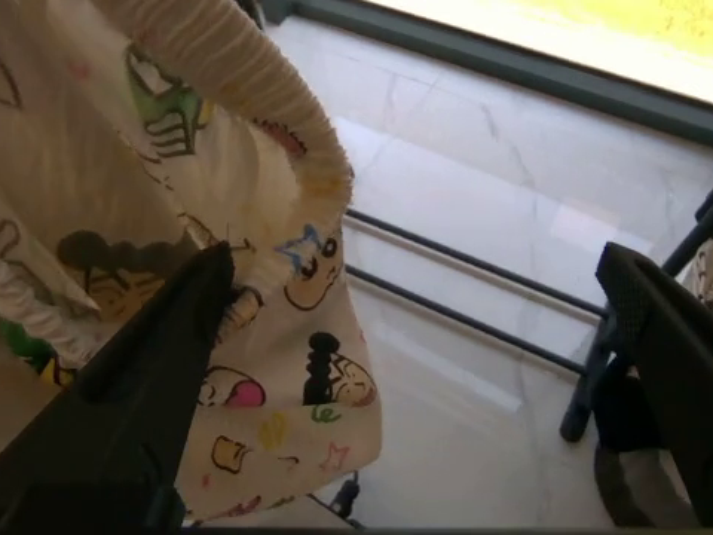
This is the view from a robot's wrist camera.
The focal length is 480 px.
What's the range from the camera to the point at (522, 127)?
107.7 cm

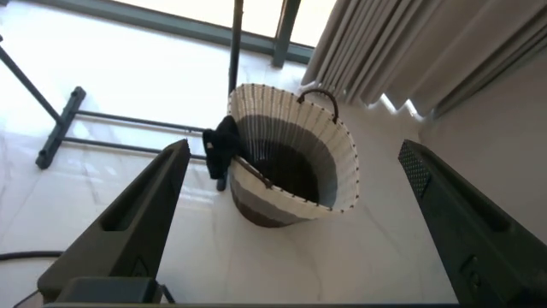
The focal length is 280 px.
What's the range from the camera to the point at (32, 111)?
109.1 cm

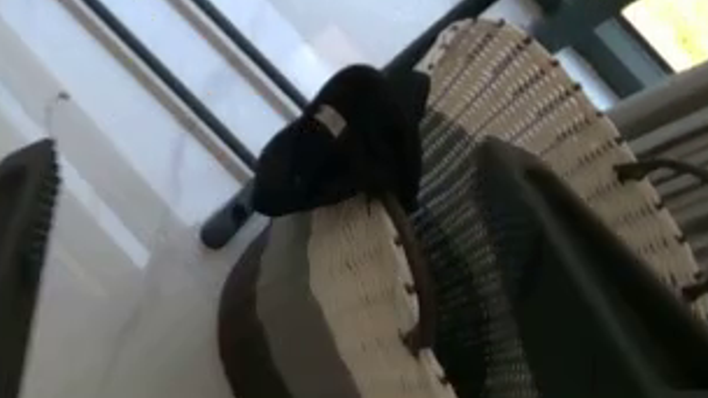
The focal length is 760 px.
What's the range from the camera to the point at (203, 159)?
100.6 cm

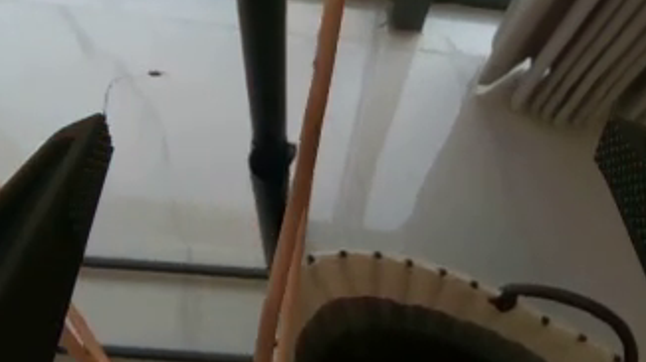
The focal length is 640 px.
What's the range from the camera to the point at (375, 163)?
114.3 cm

